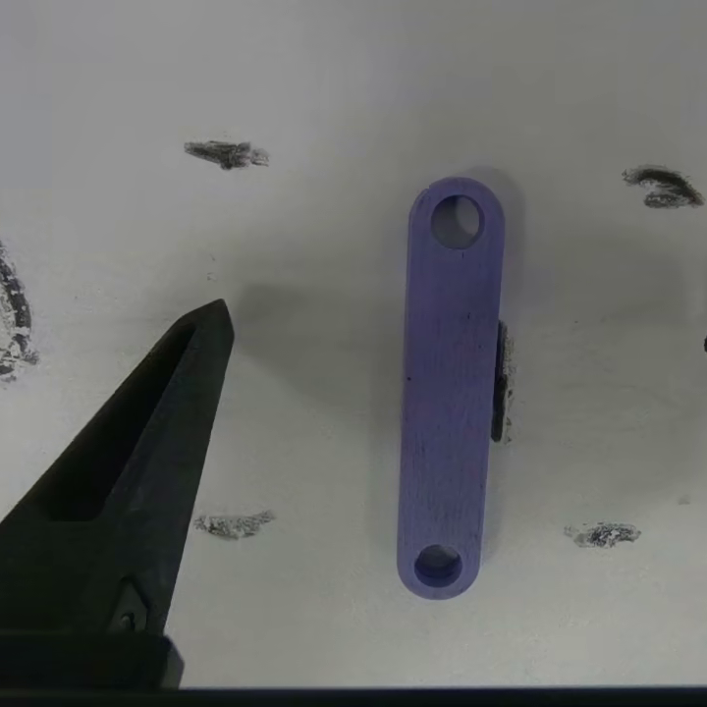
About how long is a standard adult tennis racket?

About 69 cm (27 inches)

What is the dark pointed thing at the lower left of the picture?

A black gripper finger

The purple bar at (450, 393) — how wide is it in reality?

2 cm

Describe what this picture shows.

A long purple piece with rounded ends and a hole at each end lies on a pale, marked surface, with a black gripper finger at the lower left.

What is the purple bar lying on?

The purple bar is lying on a whitish surface with dark smudges.

